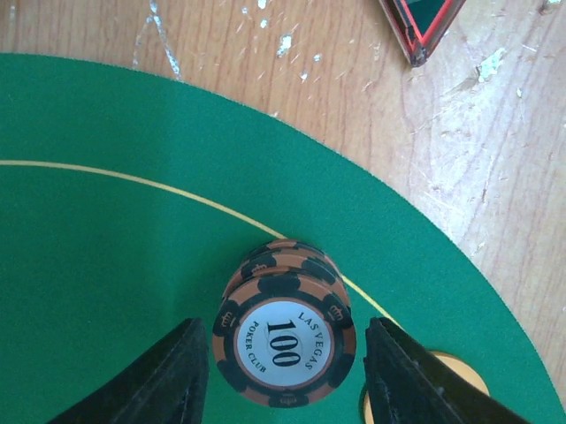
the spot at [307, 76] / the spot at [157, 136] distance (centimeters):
6
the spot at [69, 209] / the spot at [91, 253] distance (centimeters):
2
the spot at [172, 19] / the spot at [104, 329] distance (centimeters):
12
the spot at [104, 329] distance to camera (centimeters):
14
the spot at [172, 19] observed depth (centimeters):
12
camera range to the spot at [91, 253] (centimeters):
13
